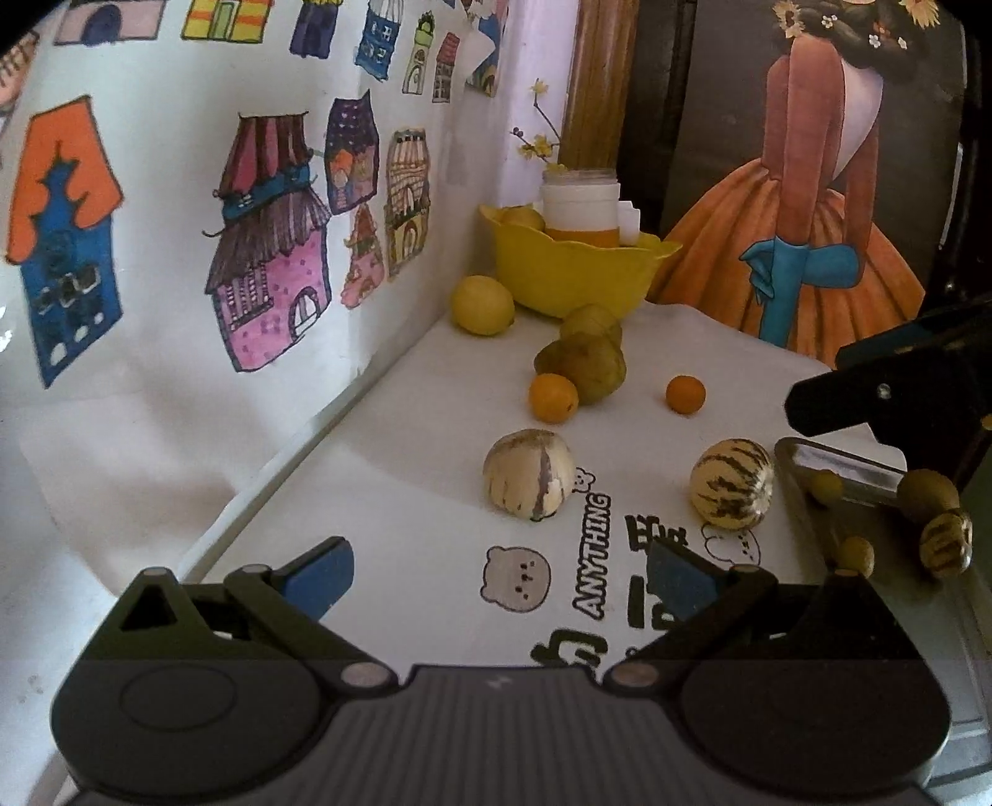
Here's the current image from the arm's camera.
farther object (the tan striped round melon at pixel <731, 477> | the yellow fruit at pixel <483, 309>): yellow fruit
the yellow fruit at pixel <483, 309>_width (cm): 5.8
the small greenish-brown round fruit at pixel <855, 555> distance from viewpoint (cm): 20.8
the yellow bowl at pixel <549, 275> camera range (cm): 42.3
3D dist the yellow fruit at pixel <483, 309> to the tan striped round melon at pixel <731, 477> (cm): 26.0
